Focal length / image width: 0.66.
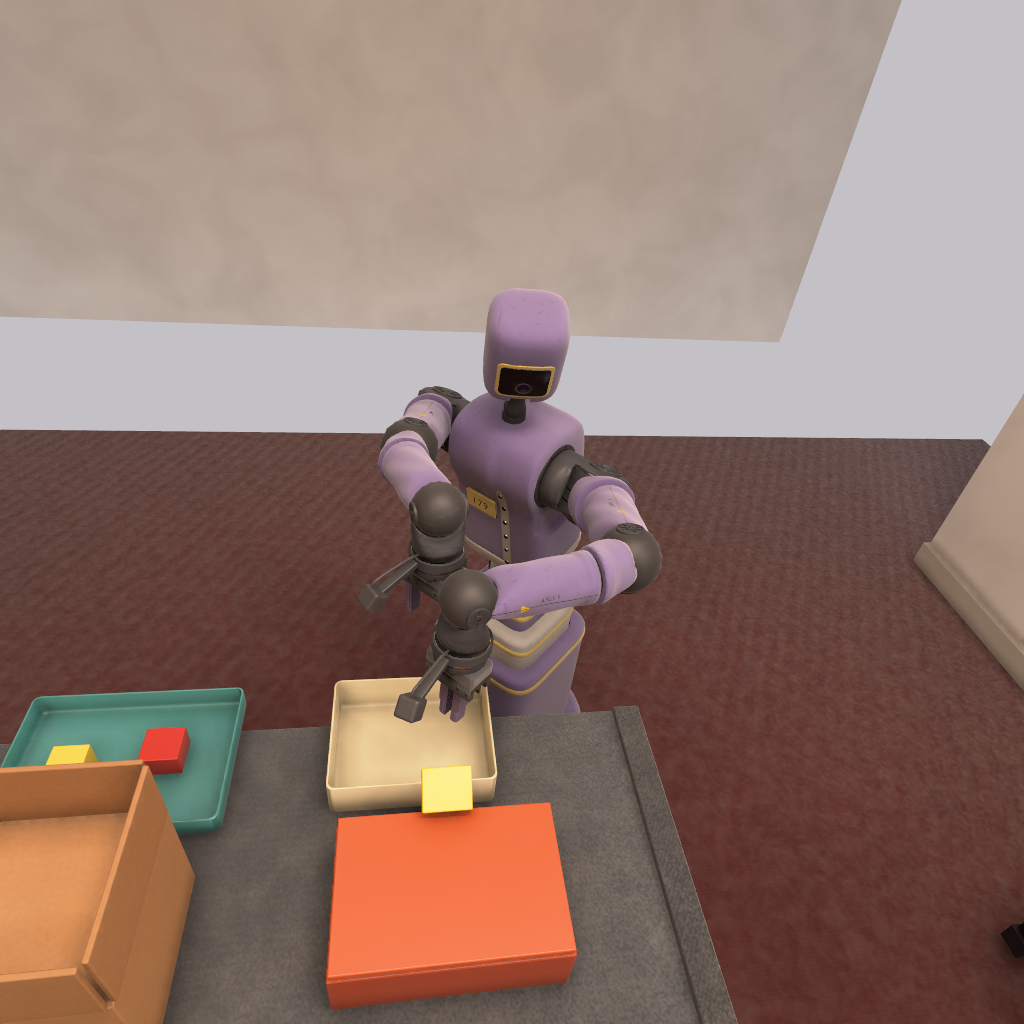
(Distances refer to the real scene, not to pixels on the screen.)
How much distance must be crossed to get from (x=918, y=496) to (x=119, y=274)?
12.688 feet

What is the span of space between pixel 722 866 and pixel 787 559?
1.24 metres

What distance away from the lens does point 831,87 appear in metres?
3.27

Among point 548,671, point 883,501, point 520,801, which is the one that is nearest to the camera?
point 520,801

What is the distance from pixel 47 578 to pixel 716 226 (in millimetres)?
3389

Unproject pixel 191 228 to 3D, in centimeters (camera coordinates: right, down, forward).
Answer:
(-154.1, -136.3, 330.7)

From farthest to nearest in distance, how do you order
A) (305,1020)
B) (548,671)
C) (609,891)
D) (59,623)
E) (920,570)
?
(920,570)
(59,623)
(548,671)
(609,891)
(305,1020)

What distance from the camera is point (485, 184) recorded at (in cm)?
335.0

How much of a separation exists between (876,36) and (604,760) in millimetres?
3681

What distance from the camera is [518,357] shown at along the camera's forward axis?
90.2 cm

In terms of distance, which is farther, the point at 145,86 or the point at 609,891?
the point at 145,86

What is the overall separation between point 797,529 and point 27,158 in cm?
366.1

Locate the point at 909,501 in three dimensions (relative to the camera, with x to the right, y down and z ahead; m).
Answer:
(1.680, -0.044, 2.906)

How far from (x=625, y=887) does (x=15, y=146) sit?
377.5 cm

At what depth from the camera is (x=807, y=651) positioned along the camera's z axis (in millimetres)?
2184

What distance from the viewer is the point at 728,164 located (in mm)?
3435

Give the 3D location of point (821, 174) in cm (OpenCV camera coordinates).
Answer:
(158.6, -172.9, 352.3)

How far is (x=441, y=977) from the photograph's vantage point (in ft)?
2.36

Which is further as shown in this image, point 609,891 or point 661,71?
point 661,71

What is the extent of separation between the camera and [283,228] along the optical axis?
3.36 m

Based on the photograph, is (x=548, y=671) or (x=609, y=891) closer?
(x=609, y=891)

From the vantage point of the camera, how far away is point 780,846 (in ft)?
5.49

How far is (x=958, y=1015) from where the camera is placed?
4.679 ft
